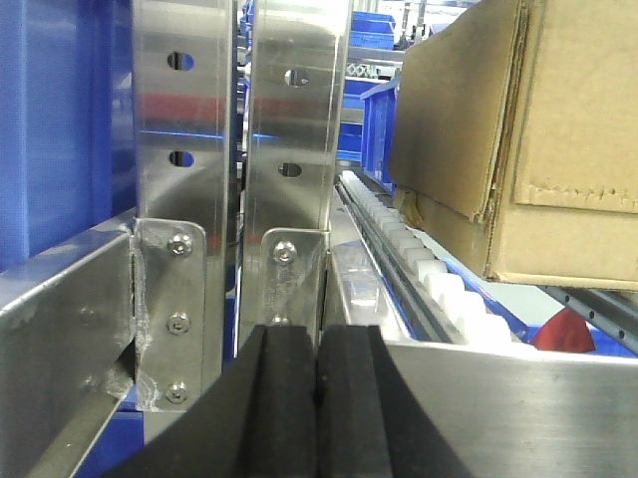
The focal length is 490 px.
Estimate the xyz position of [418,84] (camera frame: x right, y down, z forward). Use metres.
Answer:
(0.117, -0.141, 0.525)

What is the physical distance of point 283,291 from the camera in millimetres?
294

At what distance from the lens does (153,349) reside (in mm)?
295

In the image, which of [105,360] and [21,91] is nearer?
[21,91]

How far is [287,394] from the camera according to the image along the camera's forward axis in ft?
0.281

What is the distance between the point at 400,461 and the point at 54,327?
203mm

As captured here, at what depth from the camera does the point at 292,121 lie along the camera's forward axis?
0.822ft

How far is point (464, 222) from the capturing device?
14.73 inches

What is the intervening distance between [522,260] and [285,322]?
0.165 metres

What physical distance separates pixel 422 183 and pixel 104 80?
0.304 m

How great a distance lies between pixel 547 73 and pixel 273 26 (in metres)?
0.175

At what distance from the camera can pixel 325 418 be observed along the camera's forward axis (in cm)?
7.8

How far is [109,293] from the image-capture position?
28.7cm

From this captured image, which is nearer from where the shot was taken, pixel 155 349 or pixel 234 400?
pixel 234 400

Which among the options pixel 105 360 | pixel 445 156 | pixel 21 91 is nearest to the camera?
pixel 21 91

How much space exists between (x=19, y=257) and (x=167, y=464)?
22.8 centimetres

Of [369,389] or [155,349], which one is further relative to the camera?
[155,349]

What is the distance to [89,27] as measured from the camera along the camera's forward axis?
0.913 feet

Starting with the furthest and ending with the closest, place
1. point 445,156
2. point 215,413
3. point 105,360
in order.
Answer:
point 445,156
point 105,360
point 215,413

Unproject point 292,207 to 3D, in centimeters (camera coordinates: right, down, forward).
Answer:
(-0.8, -0.5, 25.6)

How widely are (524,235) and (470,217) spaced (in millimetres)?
39

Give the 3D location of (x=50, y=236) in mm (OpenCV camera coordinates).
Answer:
(-143, 11, 277)

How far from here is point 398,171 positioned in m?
0.580
